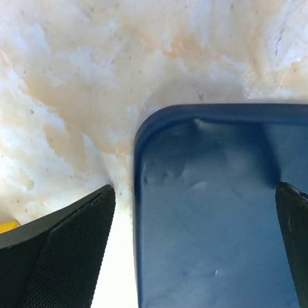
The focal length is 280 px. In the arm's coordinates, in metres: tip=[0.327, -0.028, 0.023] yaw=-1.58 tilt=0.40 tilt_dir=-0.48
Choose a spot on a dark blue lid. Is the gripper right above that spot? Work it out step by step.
Dark blue lid: at (226, 212)
Spot straight below the gripper: (195, 189)
Offset right in the picture ~ 0.019 m
Offset up in the picture ~ -0.018 m
Picture right, in the arm's axes = (cos(yaw), sin(yaw)) = (cos(-1.58), sin(-1.58)) = (-0.009, -1.000)
Picture up, in the arm's axes = (-sin(yaw), cos(yaw)) = (1.000, -0.009)
Move = offset right * picture right + offset up * picture up = 0.019 * (-0.009, -1.000) + (-0.018) * (1.000, -0.009) = (-0.018, -0.019) m
Target = tip + move = (0.327, -0.028) + (-0.018, -0.019) = (0.309, -0.047) m
Length of the move = sqrt((-0.018)**2 + (-0.019)**2) = 0.026 m
Lined up (within 0.02 m)? 0.026 >= 0.02, so no
